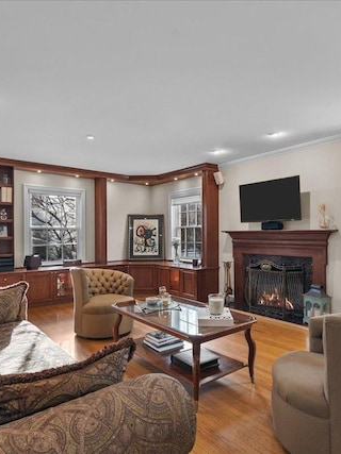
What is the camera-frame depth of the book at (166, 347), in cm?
309.0
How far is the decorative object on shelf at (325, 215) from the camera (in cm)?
441.8
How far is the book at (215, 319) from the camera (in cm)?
276.4
